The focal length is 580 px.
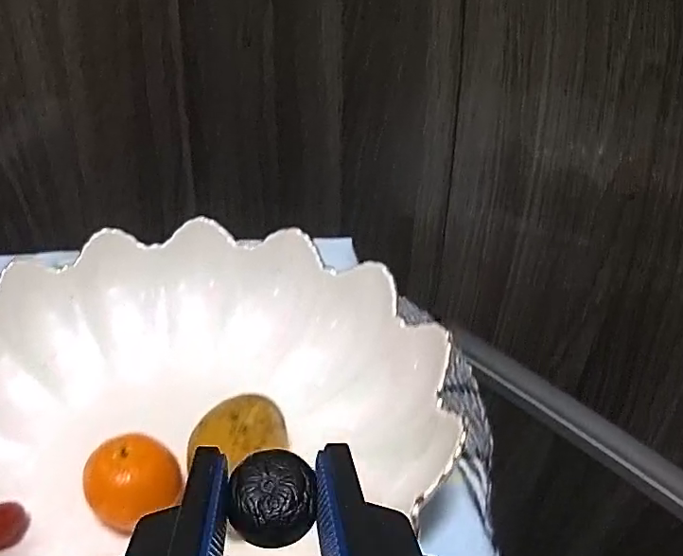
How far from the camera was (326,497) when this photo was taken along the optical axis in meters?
0.100

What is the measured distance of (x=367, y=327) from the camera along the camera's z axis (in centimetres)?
31.3

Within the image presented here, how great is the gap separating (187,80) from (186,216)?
0.181 meters

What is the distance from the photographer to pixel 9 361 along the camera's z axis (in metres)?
0.303

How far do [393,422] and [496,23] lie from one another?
0.250m

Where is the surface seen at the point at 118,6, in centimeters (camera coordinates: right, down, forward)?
(-23.2, -29.9, 54.9)

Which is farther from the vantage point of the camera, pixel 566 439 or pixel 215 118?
pixel 215 118

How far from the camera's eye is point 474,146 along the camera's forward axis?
389mm

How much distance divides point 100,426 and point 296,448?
0.368ft

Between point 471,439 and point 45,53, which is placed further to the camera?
point 45,53

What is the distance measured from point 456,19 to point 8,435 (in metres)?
0.377

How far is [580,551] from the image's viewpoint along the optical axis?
0.431 metres

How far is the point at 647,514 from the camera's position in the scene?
1.211ft

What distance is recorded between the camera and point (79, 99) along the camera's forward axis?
56.7cm

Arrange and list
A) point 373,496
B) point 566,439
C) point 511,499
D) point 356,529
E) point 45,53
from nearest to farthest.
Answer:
point 356,529 < point 373,496 < point 566,439 < point 511,499 < point 45,53

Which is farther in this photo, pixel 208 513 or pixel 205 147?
pixel 205 147

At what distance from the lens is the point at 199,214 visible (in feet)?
2.435

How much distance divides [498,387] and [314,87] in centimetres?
29.3

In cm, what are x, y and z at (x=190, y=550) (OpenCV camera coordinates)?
(-2.2, 4.1, 7.9)

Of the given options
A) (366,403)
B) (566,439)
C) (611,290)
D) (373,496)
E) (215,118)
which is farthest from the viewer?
(215,118)

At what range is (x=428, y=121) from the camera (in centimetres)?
41.1

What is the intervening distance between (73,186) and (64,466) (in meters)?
0.423

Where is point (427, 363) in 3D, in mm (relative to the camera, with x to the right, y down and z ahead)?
(41, 40, 274)
